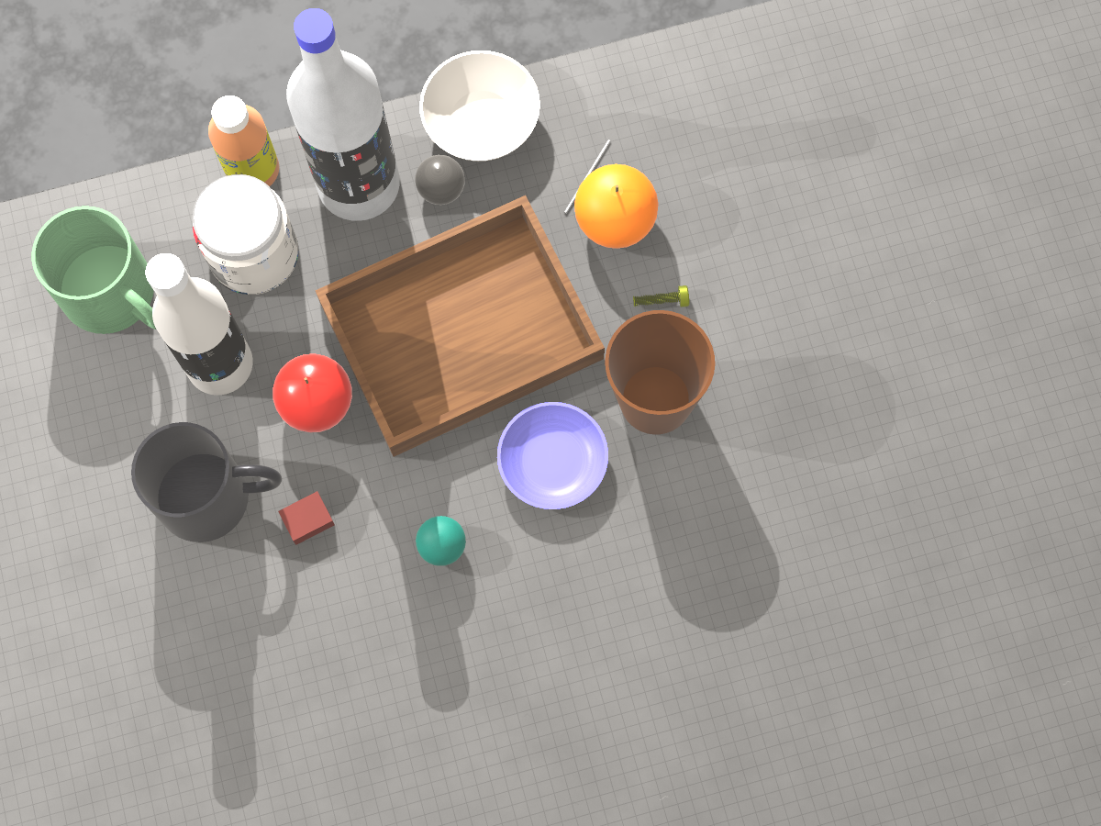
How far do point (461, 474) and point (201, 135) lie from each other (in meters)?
1.24

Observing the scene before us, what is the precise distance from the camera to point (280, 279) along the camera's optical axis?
1724 millimetres

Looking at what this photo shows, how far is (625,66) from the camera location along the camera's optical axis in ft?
5.89

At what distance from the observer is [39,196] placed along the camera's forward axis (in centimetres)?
176.9

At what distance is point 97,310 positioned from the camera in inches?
65.88

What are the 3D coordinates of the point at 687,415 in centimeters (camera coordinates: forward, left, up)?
(165.1, -11.8, -0.2)

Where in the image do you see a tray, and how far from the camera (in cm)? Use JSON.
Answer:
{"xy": [460, 325], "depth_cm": 172.2}

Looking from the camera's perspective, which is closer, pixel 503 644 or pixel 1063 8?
pixel 503 644

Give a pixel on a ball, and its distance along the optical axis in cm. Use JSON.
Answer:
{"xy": [440, 541], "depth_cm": 162.6}

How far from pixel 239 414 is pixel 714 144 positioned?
0.50 meters

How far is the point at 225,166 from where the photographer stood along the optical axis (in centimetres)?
172.2

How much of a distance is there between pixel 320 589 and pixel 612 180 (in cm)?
43.8

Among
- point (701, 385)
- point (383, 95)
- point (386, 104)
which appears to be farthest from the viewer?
point (383, 95)

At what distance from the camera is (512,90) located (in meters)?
1.78

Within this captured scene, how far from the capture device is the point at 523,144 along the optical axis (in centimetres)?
177.4

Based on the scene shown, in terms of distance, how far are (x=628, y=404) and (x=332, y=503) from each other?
284 mm

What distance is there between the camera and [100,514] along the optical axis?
66.23 inches

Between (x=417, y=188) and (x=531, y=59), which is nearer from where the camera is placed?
(x=417, y=188)

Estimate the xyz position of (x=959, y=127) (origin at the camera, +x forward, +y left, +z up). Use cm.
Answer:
(177.1, -37.6, 26.3)
